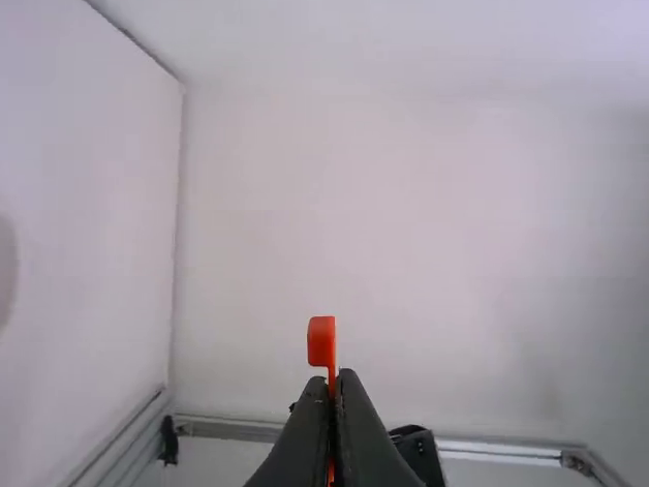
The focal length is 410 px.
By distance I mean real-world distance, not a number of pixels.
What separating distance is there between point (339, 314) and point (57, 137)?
25.46 inches

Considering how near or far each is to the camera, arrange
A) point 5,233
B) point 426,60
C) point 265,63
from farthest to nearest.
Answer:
point 265,63, point 426,60, point 5,233

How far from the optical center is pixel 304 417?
0.070 meters

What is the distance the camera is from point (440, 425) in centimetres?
95.2

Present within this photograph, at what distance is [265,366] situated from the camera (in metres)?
0.953

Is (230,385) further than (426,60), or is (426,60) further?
(230,385)

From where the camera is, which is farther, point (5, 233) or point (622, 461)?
point (622, 461)

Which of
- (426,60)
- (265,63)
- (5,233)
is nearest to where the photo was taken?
(5,233)

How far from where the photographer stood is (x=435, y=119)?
915 millimetres

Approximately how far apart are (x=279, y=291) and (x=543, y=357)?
0.643 metres

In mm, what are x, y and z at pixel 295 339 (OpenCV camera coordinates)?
(-69, 226, 949)

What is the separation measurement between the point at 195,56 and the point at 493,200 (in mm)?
701

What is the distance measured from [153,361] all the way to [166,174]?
1.319 ft

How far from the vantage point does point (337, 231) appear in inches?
36.78

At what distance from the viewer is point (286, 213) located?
93.4 cm

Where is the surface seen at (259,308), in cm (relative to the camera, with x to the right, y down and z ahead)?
(-15.1, 15.3, 94.6)

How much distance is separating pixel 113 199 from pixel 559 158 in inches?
36.69

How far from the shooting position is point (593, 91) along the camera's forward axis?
2.708 ft

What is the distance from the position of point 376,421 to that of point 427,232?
895 millimetres

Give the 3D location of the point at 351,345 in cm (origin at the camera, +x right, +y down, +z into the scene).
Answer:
(6.5, 24.2, 94.9)

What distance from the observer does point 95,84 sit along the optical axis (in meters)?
0.585

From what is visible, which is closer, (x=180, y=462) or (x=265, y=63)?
(x=265, y=63)

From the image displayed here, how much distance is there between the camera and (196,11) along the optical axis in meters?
0.590
